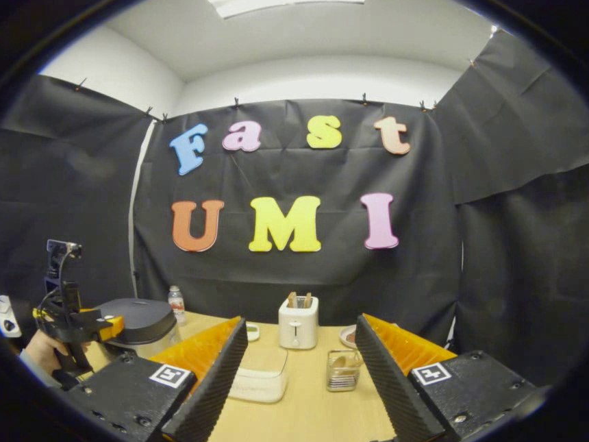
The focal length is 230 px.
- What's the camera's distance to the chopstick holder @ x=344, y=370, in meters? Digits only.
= 0.372
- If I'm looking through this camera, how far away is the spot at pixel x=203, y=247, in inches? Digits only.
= 42.0
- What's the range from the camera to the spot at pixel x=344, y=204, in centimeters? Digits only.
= 109.6
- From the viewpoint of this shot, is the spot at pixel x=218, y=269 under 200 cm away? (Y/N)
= Y.
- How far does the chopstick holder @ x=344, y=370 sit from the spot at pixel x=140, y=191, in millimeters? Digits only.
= 1359
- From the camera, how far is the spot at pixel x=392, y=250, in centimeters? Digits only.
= 97.9
